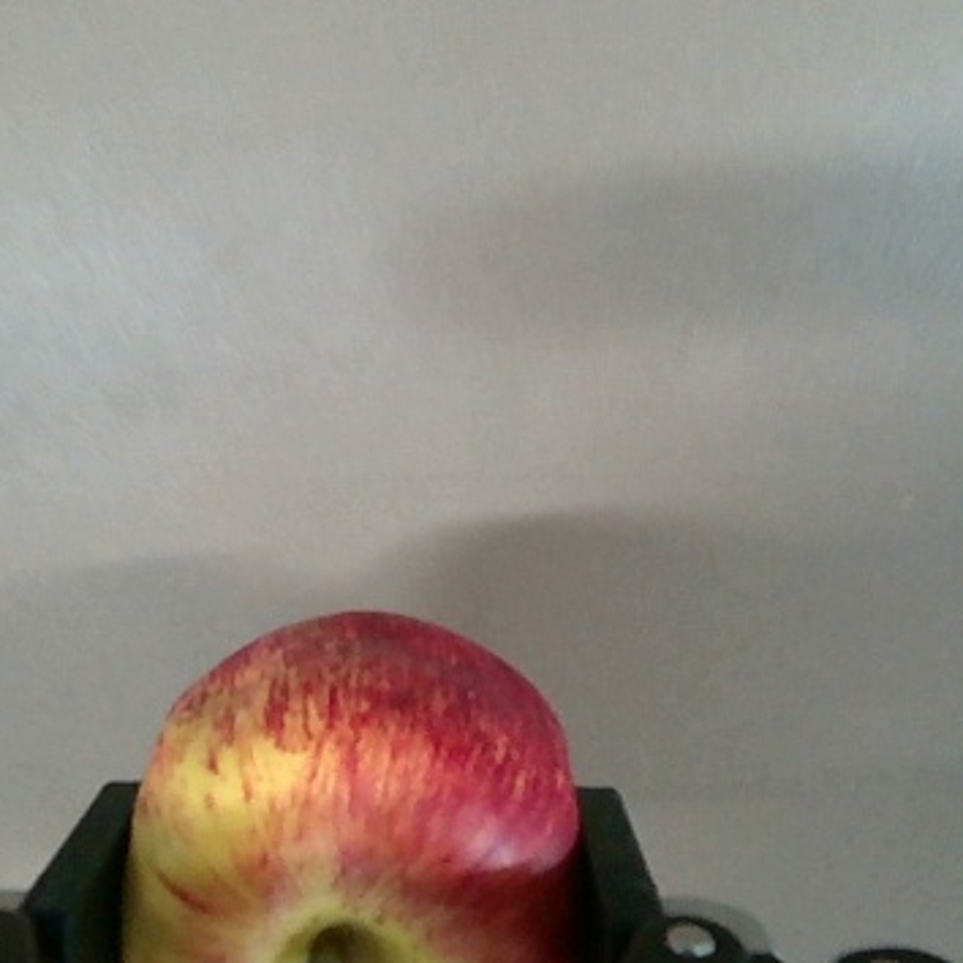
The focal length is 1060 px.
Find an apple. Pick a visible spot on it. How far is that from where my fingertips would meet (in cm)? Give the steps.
Where the fingertips would meet: pixel (358, 870), depth ≈ 16.4 cm
Apple: pixel (352, 855), depth ≈ 12.6 cm
Forward = object depth - fingertip depth = 12.6 - 16.4 = -3.8 cm
Right of the fingertips ≈ 0.2 cm
Down from the fingertips ≈ -1.6 cm
Distance = √(forward² + right² + down²) = √((-3.8)² + 0.2² + (-1.6)²) = 4.1 cm
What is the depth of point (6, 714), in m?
0.251
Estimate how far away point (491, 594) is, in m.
0.241
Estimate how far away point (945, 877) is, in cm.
24.7
